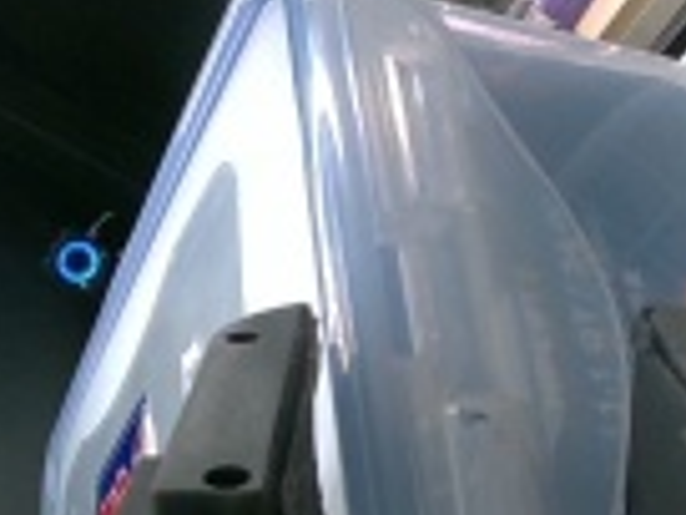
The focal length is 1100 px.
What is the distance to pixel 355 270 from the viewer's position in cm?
12.2

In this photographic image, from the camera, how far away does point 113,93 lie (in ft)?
4.929

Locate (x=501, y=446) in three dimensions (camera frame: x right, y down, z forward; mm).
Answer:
(16, 19, 111)

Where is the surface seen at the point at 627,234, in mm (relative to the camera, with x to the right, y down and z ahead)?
(44, -3, 170)

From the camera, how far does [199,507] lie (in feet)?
0.259

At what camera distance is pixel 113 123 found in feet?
5.013

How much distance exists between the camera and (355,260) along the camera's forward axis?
0.123 meters

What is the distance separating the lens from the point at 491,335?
122mm

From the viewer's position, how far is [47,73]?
151.7cm

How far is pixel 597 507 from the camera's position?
0.381ft

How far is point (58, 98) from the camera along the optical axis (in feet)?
5.045

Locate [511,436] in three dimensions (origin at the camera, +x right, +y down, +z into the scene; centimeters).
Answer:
(1.8, 1.9, 11.3)
